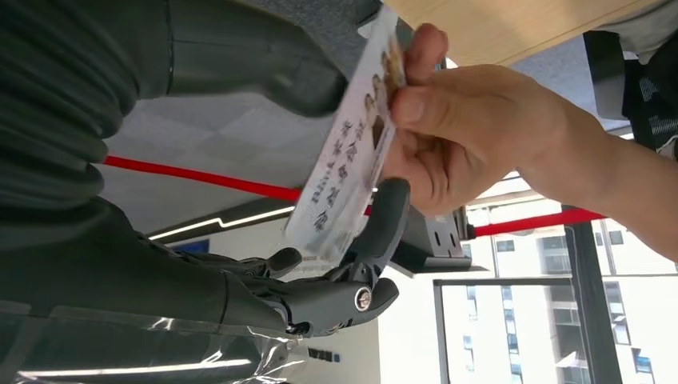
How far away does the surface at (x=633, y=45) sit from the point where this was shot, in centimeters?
The camera's distance to the surface at (x=633, y=45) comes out to 70.6 centimeters.
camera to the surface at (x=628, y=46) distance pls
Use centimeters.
From the look of it, the surface at (x=628, y=46) is 71.1 centimeters from the camera.
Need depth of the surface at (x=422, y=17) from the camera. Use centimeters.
From where the picture was taken, the surface at (x=422, y=17) is about 40.0 centimeters away.
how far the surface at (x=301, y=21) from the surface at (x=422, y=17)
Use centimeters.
The distance from the surface at (x=301, y=21) to the surface at (x=422, y=17) is 120.0 centimeters.
